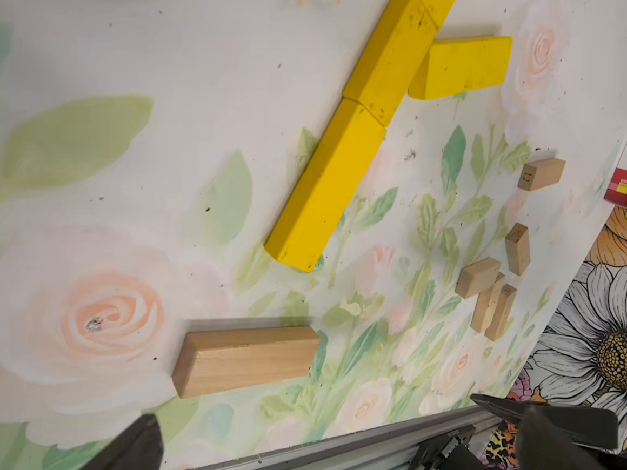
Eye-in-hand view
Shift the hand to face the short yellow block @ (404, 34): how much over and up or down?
Right: 3.2 centimeters / up: 8.8 centimeters.

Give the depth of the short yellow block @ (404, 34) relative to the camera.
19.0 centimeters.

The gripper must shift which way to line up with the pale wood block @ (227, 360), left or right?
Left.

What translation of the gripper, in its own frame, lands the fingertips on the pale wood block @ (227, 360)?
Left: 6.4 centimeters / down: 6.3 centimeters / forward: 8.7 centimeters.

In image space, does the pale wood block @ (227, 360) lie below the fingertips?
No.

